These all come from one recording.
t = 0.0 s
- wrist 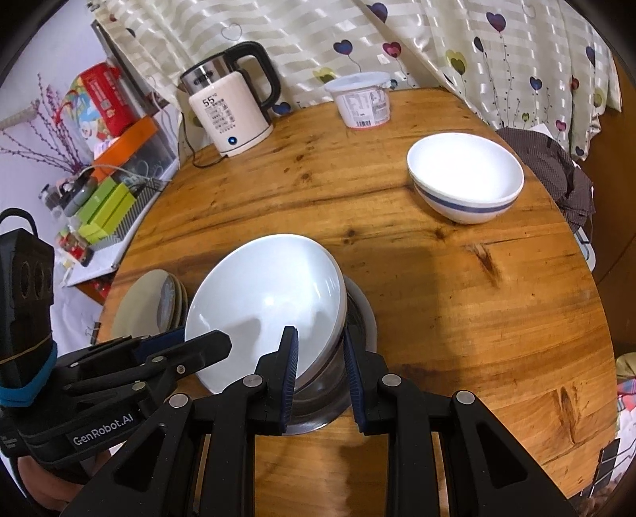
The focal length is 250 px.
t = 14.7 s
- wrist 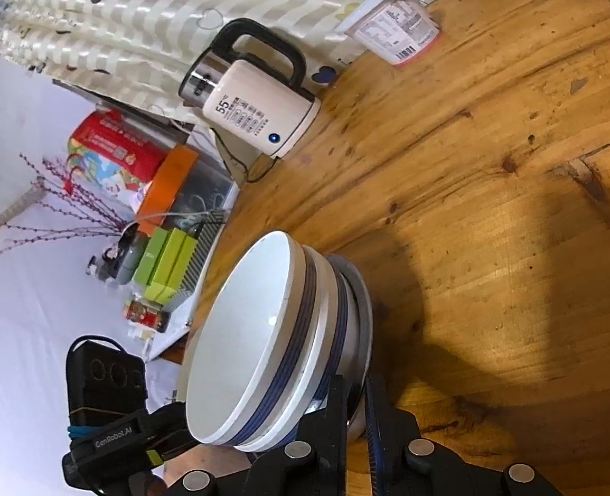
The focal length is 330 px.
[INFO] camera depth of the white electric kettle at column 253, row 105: 0.512 m
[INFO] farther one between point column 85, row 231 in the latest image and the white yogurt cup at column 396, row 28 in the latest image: point column 85, row 231 in the latest image
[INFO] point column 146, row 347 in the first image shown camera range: 0.131 m
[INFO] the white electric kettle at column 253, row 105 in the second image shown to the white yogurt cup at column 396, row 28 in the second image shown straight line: 0.278 m
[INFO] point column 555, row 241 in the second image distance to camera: 0.110 m
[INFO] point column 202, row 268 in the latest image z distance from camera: 0.752 m
